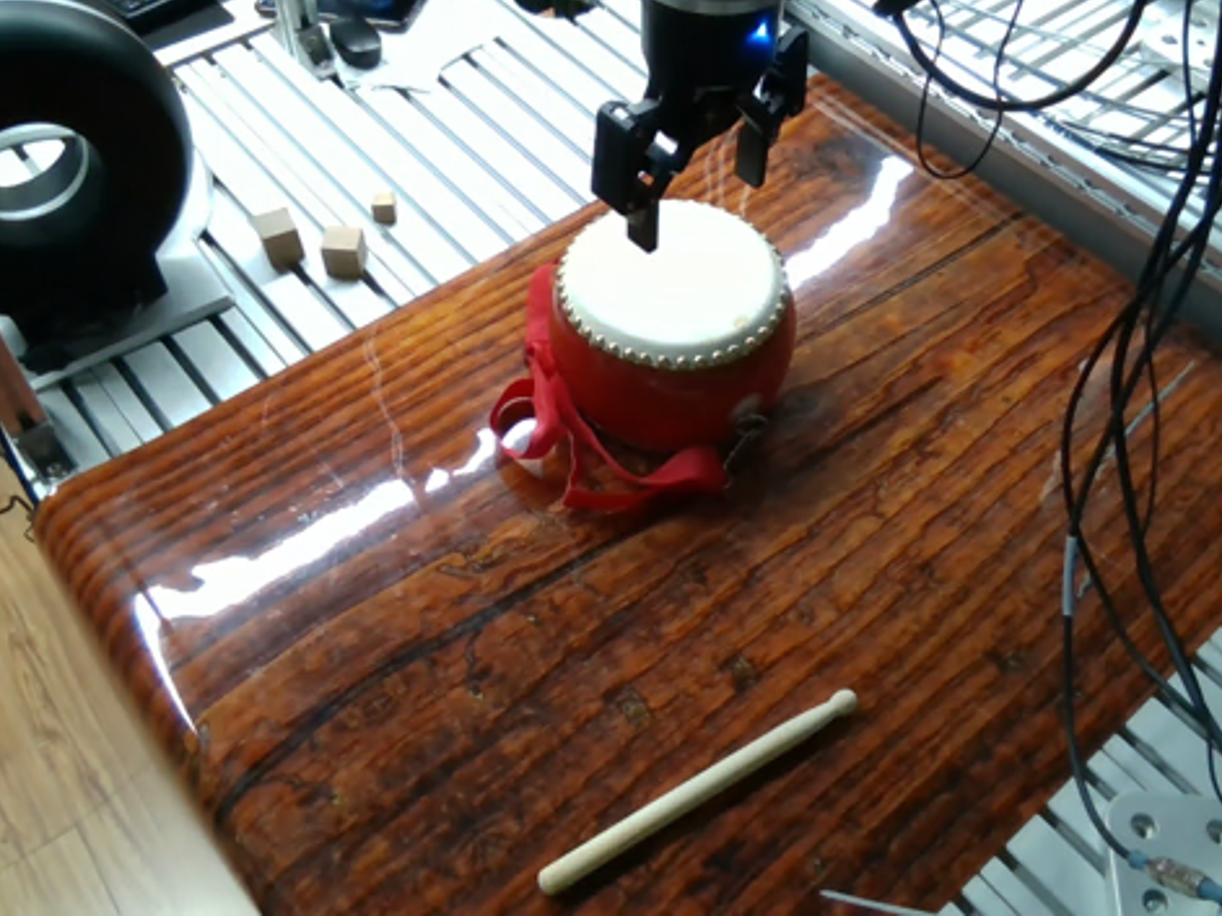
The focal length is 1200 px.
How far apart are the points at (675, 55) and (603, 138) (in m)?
0.060
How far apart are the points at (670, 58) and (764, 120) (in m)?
0.096
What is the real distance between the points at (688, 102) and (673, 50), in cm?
3.9
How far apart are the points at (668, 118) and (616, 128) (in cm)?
3.1
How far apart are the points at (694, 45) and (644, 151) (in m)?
0.080
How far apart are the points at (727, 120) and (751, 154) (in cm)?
6.0
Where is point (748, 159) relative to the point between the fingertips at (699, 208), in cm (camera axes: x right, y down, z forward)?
3.1, -3.2, 0.7
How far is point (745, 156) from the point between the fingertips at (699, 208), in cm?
4.5
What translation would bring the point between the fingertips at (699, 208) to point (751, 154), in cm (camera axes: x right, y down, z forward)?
3.2, -3.4, 0.2
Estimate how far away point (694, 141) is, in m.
0.667
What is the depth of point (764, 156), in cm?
73.7
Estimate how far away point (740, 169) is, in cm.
76.0
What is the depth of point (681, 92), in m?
0.643
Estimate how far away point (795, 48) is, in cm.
68.6
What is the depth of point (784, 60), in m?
0.692
